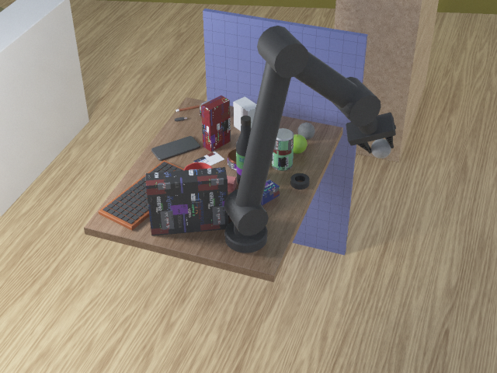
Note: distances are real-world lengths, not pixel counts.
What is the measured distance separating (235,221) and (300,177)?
0.381 metres

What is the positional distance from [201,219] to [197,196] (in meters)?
0.084

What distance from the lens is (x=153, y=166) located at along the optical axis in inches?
96.49

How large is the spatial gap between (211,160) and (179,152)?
0.109 metres

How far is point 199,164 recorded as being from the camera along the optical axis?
90.02 inches

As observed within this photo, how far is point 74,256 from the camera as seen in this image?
3259 millimetres

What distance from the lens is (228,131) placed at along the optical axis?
252.3 cm

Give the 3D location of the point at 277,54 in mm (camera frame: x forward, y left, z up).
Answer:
(1795, -68, 307)

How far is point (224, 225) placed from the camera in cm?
220.7

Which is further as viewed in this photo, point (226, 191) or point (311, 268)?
point (311, 268)

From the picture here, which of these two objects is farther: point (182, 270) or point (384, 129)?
point (182, 270)

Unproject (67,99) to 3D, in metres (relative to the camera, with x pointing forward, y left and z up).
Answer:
(3.786, 0.888, 0.428)

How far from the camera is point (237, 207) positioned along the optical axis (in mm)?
2082

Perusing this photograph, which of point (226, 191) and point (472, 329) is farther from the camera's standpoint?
point (472, 329)

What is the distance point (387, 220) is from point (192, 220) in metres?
1.472

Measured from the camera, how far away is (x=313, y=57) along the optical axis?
1871 millimetres

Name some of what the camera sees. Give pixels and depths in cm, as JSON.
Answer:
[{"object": "can", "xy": [283, 150], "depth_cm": 237.5}]

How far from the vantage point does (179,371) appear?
279.4cm
